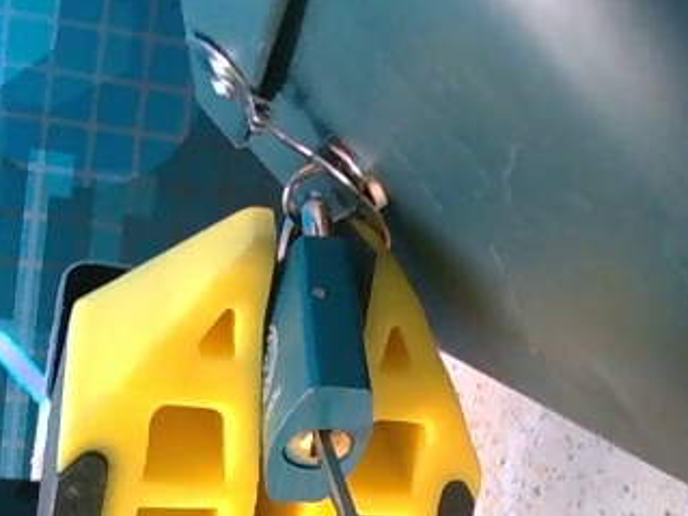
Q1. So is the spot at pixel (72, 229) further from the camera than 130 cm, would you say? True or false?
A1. False

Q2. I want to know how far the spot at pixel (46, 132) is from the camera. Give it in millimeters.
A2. 659

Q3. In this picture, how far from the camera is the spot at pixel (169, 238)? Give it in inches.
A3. 27

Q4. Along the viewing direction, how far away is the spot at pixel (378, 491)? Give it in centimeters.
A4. 11

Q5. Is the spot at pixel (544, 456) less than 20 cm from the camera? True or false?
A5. False

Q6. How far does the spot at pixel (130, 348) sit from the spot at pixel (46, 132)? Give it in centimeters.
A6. 60

